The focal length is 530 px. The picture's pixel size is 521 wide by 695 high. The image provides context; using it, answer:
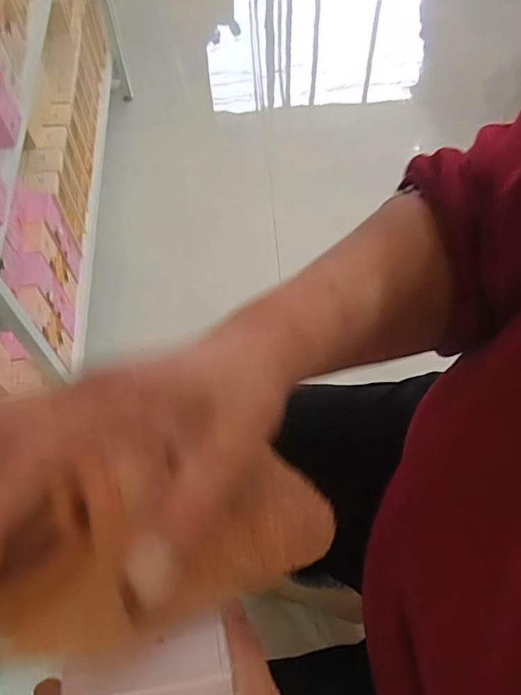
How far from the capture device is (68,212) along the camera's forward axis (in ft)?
3.088

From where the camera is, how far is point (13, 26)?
0.782 meters

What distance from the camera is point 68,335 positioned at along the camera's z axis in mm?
865

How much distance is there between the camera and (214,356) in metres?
0.212

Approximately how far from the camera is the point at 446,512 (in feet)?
0.870

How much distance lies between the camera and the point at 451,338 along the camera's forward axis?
32.4 centimetres

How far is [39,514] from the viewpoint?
14.7cm

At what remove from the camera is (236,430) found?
19.6cm

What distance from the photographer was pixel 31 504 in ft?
0.486
